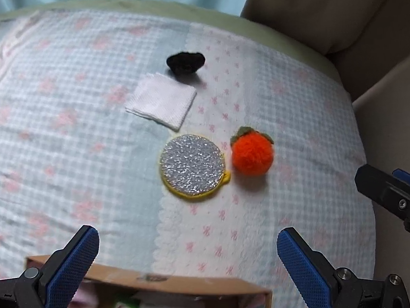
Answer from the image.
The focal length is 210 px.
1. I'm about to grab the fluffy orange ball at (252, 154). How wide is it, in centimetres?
7.1
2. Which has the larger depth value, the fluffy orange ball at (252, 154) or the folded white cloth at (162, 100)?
folded white cloth
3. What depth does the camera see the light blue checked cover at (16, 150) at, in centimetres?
30.6
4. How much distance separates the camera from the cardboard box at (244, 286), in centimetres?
24.8
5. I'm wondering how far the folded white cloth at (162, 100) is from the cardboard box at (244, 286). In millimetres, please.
339
